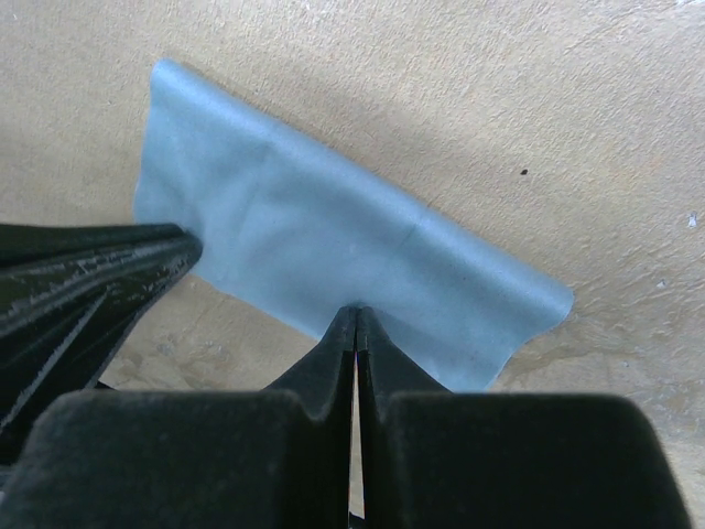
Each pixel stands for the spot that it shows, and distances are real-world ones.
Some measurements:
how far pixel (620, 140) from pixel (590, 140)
Roughly 0.7 cm.
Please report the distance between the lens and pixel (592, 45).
I'd say 10.5 cm.
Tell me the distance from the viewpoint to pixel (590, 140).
About 11.4 cm from the camera.
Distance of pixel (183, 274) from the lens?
Around 14.9 cm.
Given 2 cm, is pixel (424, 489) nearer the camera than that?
no
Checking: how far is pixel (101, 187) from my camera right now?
15.4 cm, roughly.
